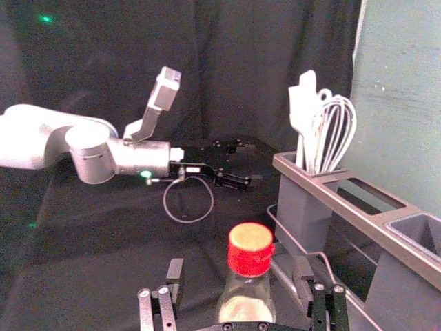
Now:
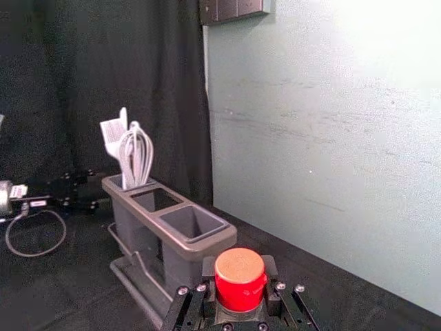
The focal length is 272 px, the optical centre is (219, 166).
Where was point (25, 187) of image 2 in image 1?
[182, 151]
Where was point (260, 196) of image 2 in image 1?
[403, 193]
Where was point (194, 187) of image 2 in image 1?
hidden
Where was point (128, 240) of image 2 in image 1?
[297, 230]
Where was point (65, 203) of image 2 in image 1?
[220, 174]
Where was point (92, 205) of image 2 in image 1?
[246, 181]
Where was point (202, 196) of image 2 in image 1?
hidden
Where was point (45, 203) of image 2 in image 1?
[198, 170]
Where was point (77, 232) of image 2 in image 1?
[215, 201]
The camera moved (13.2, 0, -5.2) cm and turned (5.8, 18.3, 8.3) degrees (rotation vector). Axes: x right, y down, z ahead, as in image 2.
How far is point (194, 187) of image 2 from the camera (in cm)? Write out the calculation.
Match in image 1: hidden, so can't triangulate
Estimated depth ≈ 111.4 cm
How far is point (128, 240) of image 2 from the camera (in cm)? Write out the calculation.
Match in image 1: (297, 230)
Lens distortion: small
Corrected for the turn = (297, 230) rotated by (-5.8, -18.3, -8.3) degrees = (219, 251)
Disparity in x = 219 − 128 = 91 px
Pixels from centre = 219 − 219 = 0 px
Depth = (focal length × move right − pixels from centre × move ahead) / disparity = (272 × 13.2 − 0 × (-5.2)) / 91 = (3590.4 − 0) / 91 = 3590.4 / 91 = 39.5 cm
